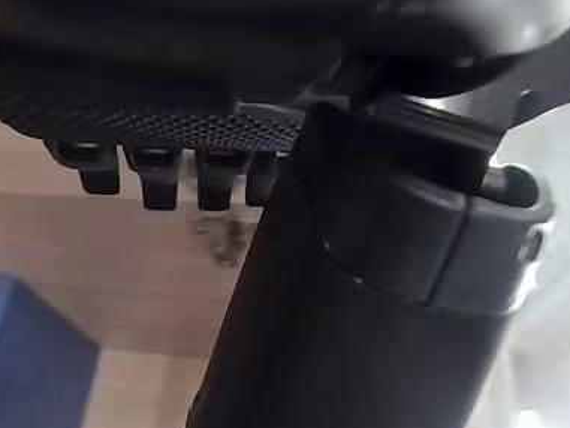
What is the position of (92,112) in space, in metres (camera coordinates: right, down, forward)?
(-0.031, -0.016, 0.071)

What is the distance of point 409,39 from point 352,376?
35 millimetres

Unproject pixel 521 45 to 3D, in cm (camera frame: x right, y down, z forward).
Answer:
(2.4, -1.7, 5.3)

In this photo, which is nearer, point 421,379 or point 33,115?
point 421,379

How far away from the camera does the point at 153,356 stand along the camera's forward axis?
532 mm

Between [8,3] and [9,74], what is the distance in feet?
0.035

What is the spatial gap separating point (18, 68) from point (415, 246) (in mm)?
46

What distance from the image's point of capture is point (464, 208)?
47 mm

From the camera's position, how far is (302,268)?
2.00 inches

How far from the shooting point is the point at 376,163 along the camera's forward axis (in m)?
0.049

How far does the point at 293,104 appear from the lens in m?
0.055

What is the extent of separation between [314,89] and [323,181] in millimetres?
10

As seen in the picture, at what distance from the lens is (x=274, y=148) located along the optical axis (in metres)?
0.090

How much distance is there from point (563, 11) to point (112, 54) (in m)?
0.045

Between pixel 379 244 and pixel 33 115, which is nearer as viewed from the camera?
pixel 379 244

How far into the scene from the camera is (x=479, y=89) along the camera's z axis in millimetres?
54

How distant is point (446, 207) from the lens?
0.152ft

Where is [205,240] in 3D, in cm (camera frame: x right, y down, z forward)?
(-5.5, 1.7, 30.0)

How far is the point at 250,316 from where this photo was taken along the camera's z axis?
55 millimetres
